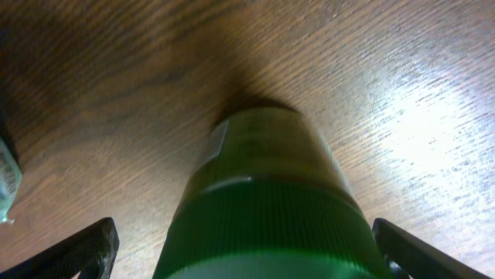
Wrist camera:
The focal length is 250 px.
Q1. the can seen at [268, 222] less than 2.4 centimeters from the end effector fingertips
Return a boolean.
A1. False

